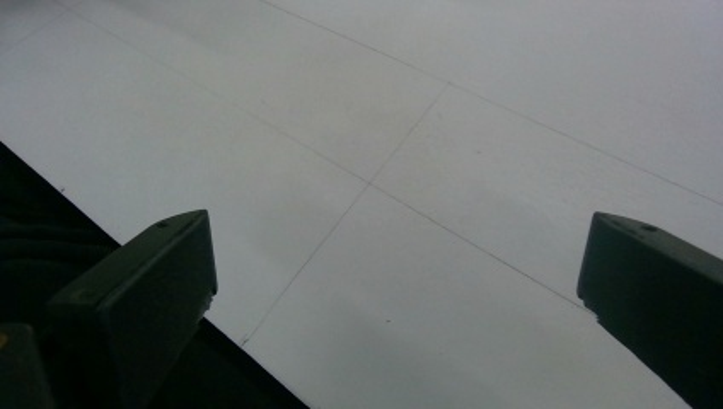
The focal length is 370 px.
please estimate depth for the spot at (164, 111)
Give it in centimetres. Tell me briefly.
Seen from the camera, the spot at (164, 111) lies at a depth of 25.0 cm.
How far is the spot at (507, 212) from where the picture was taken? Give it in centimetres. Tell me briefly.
From the viewpoint of this photo, the spot at (507, 212) is 20.3 cm away.
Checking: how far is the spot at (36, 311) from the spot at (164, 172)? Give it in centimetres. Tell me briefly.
From the spot at (36, 311) to the spot at (164, 172) it is 9.6 cm.
